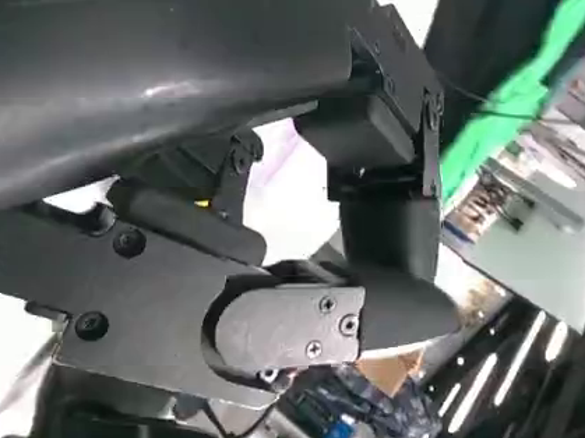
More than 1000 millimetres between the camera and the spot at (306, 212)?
nope
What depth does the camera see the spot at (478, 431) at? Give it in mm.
Roughly 4909 millimetres from the viewpoint.
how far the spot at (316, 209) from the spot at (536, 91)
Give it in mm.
Roughly 554 millimetres in a straight line.
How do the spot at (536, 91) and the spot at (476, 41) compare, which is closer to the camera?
The spot at (476, 41) is the nearer one.
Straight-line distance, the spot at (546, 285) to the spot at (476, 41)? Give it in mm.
Around 819 millimetres, point to point.
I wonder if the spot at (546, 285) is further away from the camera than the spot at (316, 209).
yep
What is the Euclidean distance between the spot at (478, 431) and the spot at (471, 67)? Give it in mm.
Roughly 4881 millimetres in a straight line.
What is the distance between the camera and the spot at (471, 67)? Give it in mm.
It's 822 millimetres away.
